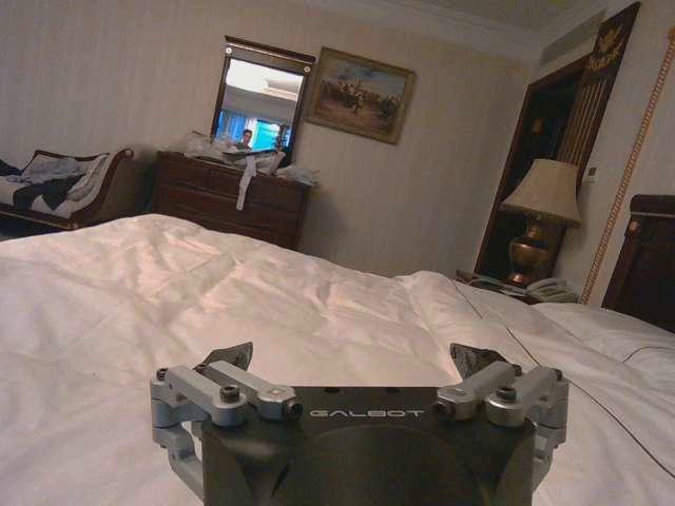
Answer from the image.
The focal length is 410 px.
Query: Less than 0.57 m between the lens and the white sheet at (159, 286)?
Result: No
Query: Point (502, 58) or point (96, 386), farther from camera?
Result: Point (502, 58)
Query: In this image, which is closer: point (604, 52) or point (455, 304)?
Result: Point (455, 304)
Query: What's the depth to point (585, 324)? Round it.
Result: 1.5 m
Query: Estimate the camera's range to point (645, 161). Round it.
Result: 2.0 m
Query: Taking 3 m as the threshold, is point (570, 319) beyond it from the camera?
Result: No
